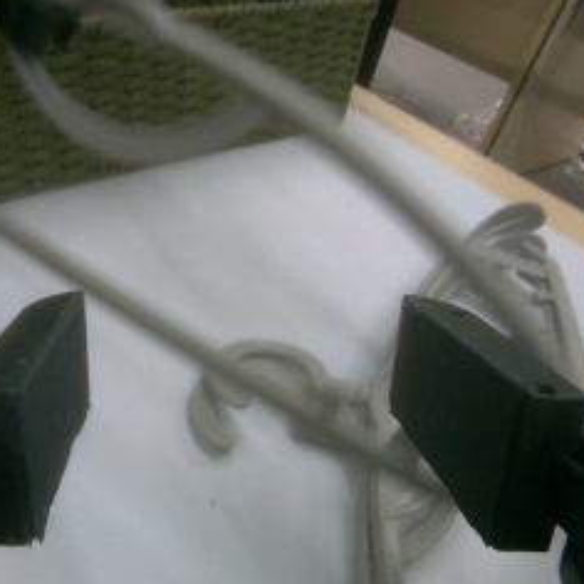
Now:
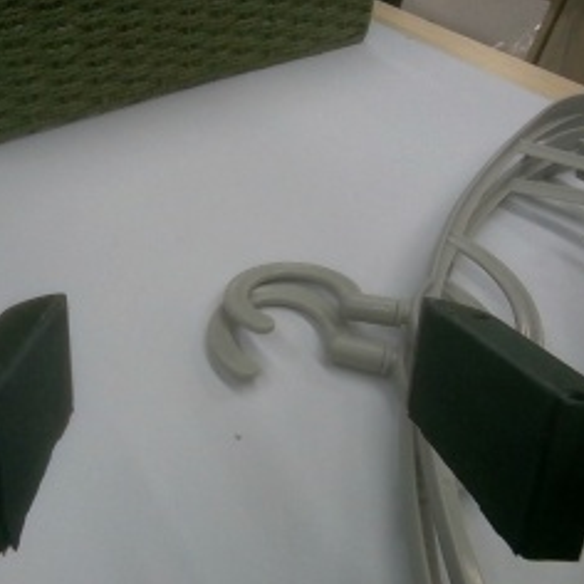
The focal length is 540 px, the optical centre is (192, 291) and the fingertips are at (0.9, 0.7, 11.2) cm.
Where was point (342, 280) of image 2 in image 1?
[312, 361]
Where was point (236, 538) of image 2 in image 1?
out of view
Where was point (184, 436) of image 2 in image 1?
[166, 501]
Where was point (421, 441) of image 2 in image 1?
[375, 506]
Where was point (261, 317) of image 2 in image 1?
[239, 391]
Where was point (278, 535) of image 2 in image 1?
out of view
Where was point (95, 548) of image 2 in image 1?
out of view
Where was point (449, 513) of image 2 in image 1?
out of view
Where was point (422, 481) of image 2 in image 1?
[372, 553]
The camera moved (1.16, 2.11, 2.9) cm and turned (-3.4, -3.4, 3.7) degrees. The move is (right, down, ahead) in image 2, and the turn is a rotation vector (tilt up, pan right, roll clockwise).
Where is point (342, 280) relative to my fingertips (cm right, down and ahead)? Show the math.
In image 1: (312, 361)
Lens distortion: small
Corrected for the turn = (312, 361) rotated by (3.4, 3.4, -3.7) degrees = (349, 320)
Shift in y = 320 - 280 = 40 px
Pixels from centre = 320 - 291 = 29 px
Depth = (focal length * move down - pixels from centre * move ahead) / shift = (540 * 2.11 - 29 * 2.9) / 40 = (1139.4 - 84.1) / 40 = 1055.3 / 40 = 26.4 cm
Right of the camera = (x - centre x) * depth / focal length = (342 - 192) * 26.4 / 540 = 7.3 cm
Down from the camera = (y - centre y) * depth / focal length = (280 - 291) * 26.4 / 540 = -0.5 cm
Offset = (right, down, depth) - fingertips = (7.3, -0.5, 26.4) - (0.9, 0.7, 11.2) = (6.4, -1.2, 15.2) cm
Would the fingertips close on that exact spot? no
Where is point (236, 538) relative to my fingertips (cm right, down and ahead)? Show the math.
In image 1: out of view, so can't triangulate
Depth ≈ 19.1 cm
Right of the camera = (x - centre x) * depth / focal length = (236 - 192) * 19.1 / 540 = 1.6 cm
Down from the camera = (y - centre y) * depth / focal length = (538 - 291) * 19.1 / 540 = 8.7 cm
Offset = (right, down, depth) - fingertips = (1.6, 8.7, 19.1) - (0.9, 0.7, 11.2) = (0.7, 8.0, 7.9) cm
Would the fingertips close on that exact spot? no
